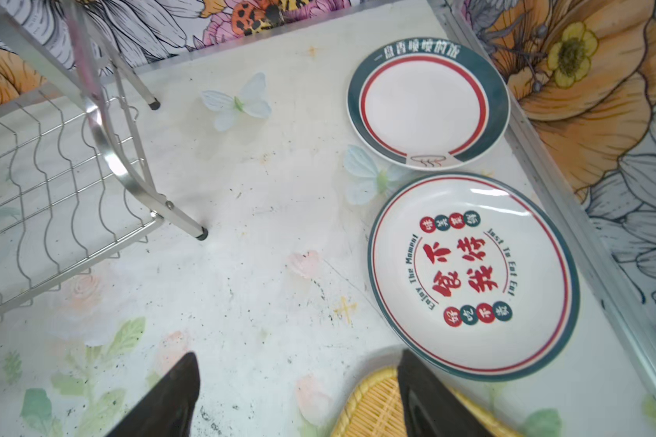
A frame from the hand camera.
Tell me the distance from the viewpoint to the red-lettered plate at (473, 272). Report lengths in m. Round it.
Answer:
0.29 m
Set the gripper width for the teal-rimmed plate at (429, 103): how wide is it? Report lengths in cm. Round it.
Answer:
20 cm
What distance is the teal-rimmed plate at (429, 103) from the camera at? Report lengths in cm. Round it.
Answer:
37 cm
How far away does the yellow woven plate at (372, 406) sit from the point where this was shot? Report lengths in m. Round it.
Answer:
0.24 m
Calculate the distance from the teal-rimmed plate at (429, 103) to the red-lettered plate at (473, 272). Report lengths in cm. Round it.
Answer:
22 cm
